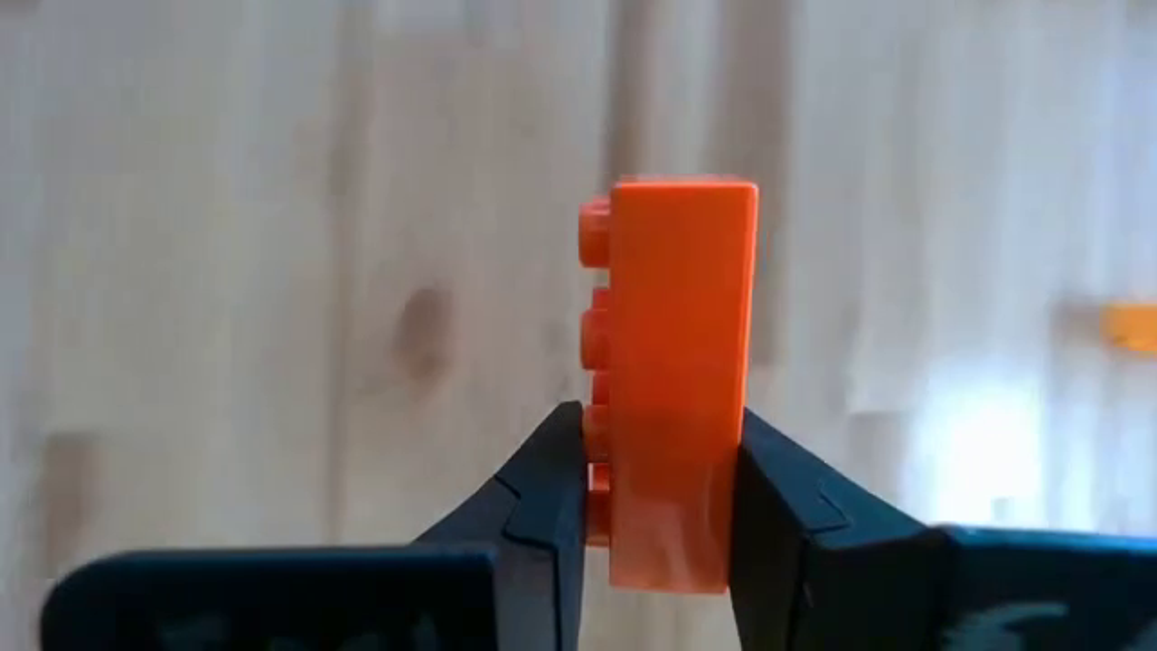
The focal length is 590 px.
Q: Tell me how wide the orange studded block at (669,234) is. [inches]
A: Roughly 0.9 in
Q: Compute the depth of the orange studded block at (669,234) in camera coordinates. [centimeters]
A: Roughly 7.8 cm
